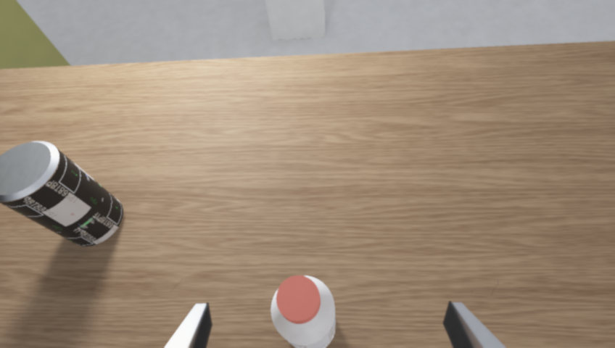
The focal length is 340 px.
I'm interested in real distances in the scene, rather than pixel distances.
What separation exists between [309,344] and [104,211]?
0.270m

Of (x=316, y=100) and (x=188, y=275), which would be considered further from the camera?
(x=316, y=100)

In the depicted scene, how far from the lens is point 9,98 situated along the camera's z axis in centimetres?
54.8

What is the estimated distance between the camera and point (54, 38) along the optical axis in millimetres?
2098

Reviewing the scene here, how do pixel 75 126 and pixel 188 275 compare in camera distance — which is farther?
pixel 75 126

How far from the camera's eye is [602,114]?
44.2cm

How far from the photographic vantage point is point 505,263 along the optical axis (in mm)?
352

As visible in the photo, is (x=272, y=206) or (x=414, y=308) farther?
(x=272, y=206)

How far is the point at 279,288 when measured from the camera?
236mm

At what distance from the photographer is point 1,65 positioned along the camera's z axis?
1023mm

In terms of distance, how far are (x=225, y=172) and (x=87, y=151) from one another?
206 mm

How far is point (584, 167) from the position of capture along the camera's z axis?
403 millimetres

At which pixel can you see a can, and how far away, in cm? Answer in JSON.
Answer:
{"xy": [57, 194], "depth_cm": 32.0}

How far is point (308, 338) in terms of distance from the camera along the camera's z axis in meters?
0.248

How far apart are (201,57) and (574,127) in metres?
1.822

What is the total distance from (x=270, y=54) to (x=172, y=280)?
167.5 cm

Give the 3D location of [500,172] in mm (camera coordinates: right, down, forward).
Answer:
(231, -2, 409)

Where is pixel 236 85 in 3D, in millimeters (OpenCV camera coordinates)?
(-110, -136, 523)

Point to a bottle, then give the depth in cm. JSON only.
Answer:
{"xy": [303, 312], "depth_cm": 22.7}
